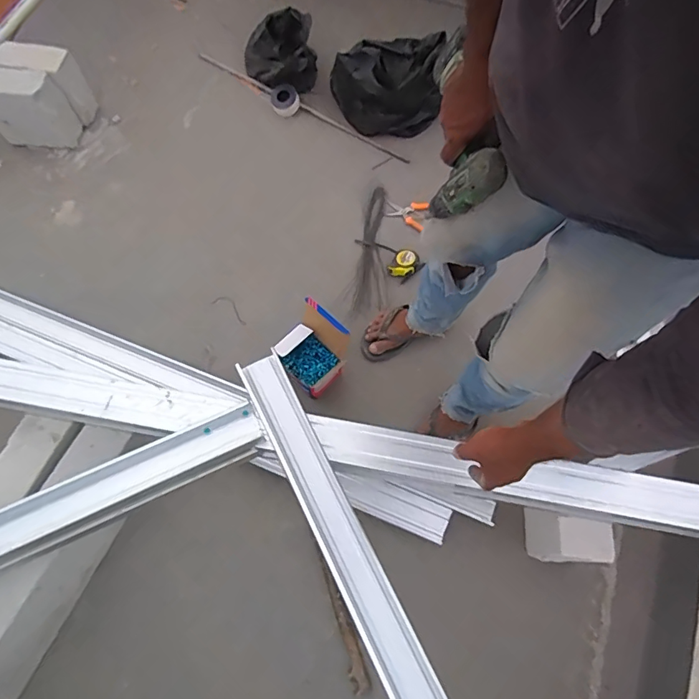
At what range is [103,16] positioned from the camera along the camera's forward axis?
5.076 ft

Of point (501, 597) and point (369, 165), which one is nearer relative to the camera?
point (501, 597)

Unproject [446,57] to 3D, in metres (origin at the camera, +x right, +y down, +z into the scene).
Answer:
(0.131, -0.395, 0.646)

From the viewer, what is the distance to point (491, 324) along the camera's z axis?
0.842 meters

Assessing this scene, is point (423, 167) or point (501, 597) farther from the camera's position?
point (423, 167)

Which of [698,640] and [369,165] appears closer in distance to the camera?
[698,640]

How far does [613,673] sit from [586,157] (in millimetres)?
1085

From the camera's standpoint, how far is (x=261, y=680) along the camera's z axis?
3.080 feet

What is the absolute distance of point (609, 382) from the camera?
41.9cm

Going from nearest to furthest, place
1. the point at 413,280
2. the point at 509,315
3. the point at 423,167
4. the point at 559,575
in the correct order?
the point at 509,315, the point at 559,575, the point at 413,280, the point at 423,167

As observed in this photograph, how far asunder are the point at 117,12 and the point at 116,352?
1.177 m

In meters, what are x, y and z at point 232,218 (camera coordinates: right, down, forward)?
(-0.351, -0.392, 1.435)

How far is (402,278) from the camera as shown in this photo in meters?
1.292

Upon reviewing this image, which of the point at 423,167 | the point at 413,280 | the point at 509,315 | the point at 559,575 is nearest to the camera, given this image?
the point at 509,315

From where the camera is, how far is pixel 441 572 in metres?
1.111

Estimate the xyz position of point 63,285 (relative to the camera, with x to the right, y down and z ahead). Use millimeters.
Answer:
(-782, -175, 1306)

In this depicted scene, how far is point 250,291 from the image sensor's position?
51.89 inches

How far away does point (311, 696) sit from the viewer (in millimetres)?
937

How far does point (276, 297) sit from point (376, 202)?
1.363 feet

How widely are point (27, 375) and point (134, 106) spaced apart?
0.999 m

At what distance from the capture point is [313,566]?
101.4 centimetres

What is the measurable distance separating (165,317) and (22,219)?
0.526 metres

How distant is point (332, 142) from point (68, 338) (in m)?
0.947
